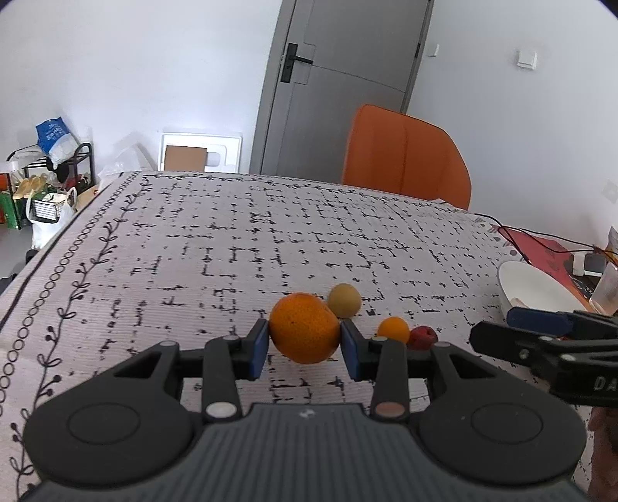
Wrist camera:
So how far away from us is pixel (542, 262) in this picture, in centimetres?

47.2 centimetres.

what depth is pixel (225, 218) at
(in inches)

12.3 inches.

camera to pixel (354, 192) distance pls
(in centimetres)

47.3 centimetres.

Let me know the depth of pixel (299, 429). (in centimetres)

5.3 centimetres.

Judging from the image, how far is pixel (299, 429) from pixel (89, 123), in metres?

1.903 metres.

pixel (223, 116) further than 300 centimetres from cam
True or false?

False.

